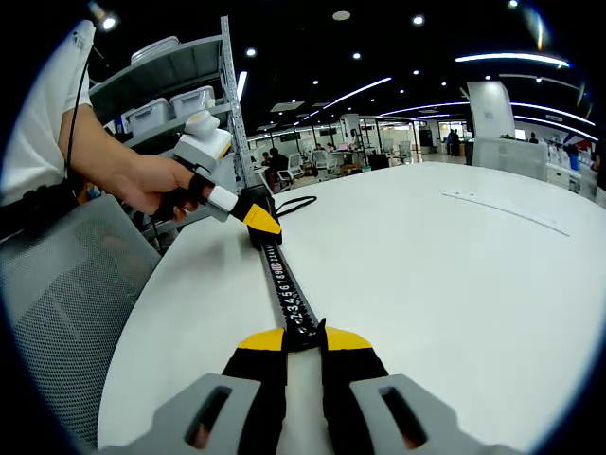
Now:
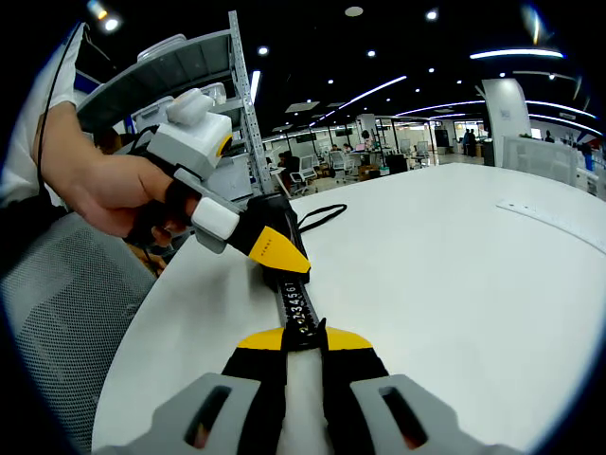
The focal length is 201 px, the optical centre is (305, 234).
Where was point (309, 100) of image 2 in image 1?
[293, 100]
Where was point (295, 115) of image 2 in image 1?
[280, 114]
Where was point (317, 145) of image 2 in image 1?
[301, 144]
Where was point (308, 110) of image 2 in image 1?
[292, 110]
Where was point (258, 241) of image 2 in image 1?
[249, 212]
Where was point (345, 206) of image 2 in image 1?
[315, 197]
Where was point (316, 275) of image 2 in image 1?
[286, 240]
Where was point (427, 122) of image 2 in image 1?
[411, 122]
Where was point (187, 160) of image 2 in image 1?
[202, 161]
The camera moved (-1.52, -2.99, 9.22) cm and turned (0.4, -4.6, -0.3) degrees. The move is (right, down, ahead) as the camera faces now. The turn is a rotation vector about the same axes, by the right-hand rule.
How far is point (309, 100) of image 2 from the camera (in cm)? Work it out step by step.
In image 1: (293, 100)
Lens distortion: too large to triangulate
Depth ~ 449.5 cm
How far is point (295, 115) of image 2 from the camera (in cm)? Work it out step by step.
In image 1: (280, 114)
Lens distortion: too large to triangulate
Depth ~ 511.2 cm
